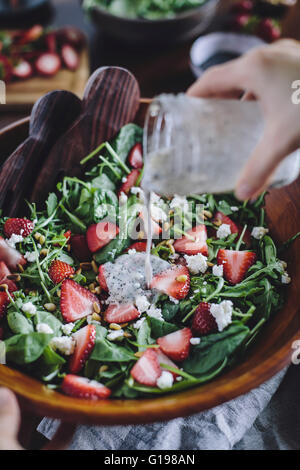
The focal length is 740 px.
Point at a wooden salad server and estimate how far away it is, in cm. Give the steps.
Position in the image: (91, 125)
Opposite edges: (34, 200), (130, 73)
Apparent size = sqrt((130 - 34)^2 + (200 - 73)^2) = 159 px
Actual size: about 18.5 cm
Distance = focal length * actual size / apparent size = 740 * 18.5 / 159 = 86.1 cm
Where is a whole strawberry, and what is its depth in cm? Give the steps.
Position in the image: (203, 320)
Opposite edges: (202, 302), (204, 335)
Apparent size = sqrt((204 - 202)^2 + (335 - 302)^2) = 33 px
Actual size: about 3.3 cm
Distance = focal length * actual size / apparent size = 740 * 3.3 / 33 = 74.0 cm
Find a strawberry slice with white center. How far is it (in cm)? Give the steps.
Position in the image: (84, 388)
Opposite edges: (62, 383), (110, 394)
Apparent size = sqrt((110 - 62)^2 + (394 - 383)^2) = 49 px
Actual size: about 4.6 cm
Distance = focal length * actual size / apparent size = 740 * 4.6 / 49 = 69.5 cm
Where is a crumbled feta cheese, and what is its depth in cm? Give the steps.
Position in the image: (222, 313)
Opposite edges: (221, 330), (223, 300)
Apparent size = sqrt((223 - 221)^2 + (330 - 300)^2) = 30 px
Actual size: about 3.0 cm
Distance = focal length * actual size / apparent size = 740 * 3.0 / 30 = 74.0 cm
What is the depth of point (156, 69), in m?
1.100
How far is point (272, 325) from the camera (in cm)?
73.8
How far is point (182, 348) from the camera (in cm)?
72.4
